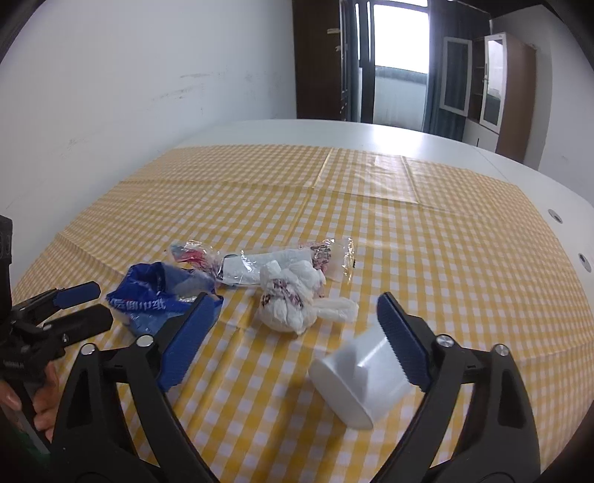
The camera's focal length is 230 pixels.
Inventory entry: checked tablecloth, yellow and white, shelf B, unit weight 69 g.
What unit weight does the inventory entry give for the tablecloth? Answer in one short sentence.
The entry gives a unit weight of 69 g.
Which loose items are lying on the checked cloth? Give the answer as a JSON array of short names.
["crumpled blue wrapper", "clear plastic wrapper with printed ends", "crumpled white bundle", "white cup"]
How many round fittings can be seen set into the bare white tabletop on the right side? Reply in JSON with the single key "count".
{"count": 2}
Guess how far the white desk at x=427, y=143 is from the lens. Answer in millimeters.
654 millimeters
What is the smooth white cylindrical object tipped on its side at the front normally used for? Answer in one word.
Drinking
Is the white plastic cup at x=358, y=383 out past 40 millimeters from the camera?
Yes
